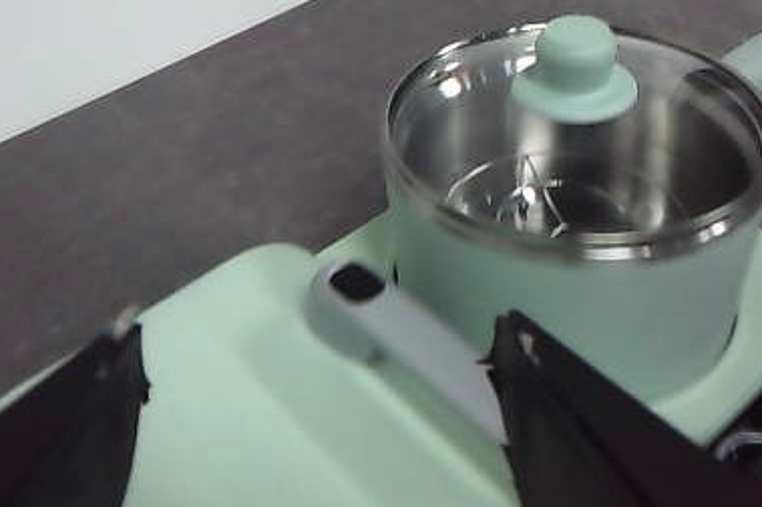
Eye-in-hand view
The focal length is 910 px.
Input: What's the hand-relative offset to the flat griddle cover at pixel (266, 489)?
Output: left 20 mm, then down 166 mm, then forward 157 mm
